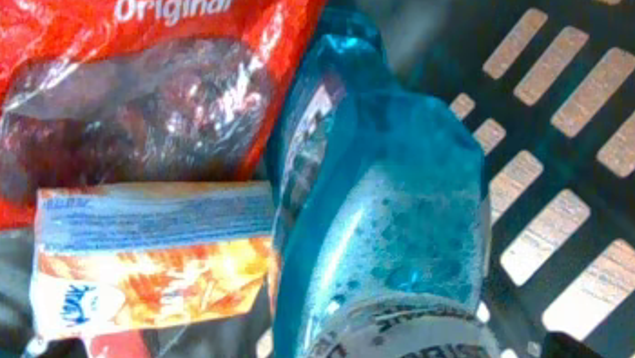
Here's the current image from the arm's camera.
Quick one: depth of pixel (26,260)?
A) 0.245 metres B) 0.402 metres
A
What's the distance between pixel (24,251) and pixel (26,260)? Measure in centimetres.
0.5 centimetres.
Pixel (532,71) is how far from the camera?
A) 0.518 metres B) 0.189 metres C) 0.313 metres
B
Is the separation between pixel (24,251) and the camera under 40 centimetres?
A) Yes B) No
A
